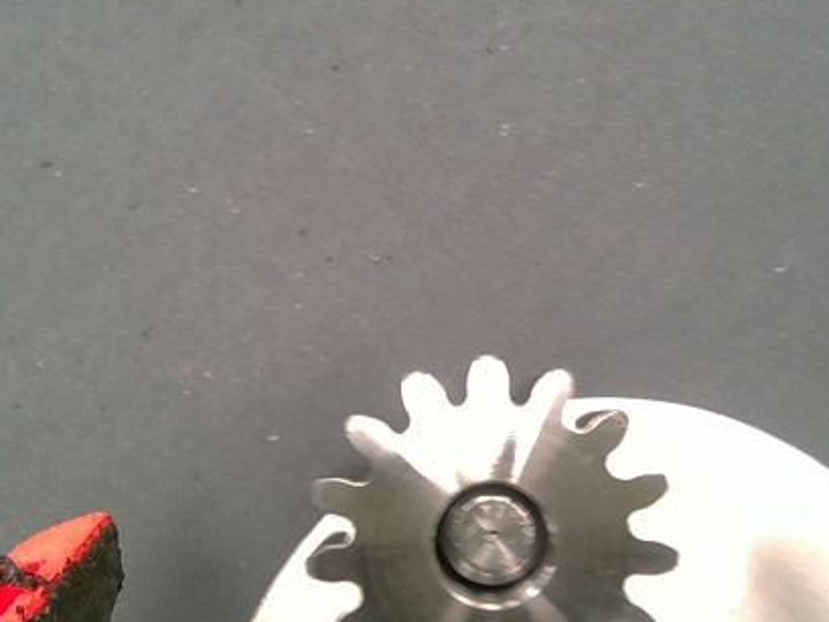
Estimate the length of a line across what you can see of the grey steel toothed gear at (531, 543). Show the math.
Real size ~ 4.5 cm
Edge pixels: (325, 543), (663, 543)
Size in the image = 663 - 325 = 338 px
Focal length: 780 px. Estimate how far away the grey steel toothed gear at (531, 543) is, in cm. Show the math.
Depth = focal length * real size / size in the image = 780 * 4.5 / 338 = 10.4 cm
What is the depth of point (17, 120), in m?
0.148
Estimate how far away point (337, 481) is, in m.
0.102
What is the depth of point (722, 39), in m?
0.156
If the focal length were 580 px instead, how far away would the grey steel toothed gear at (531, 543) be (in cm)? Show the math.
Depth = focal length * real size / size in the image = 580 * 4.5 / 338 = 7.7 cm
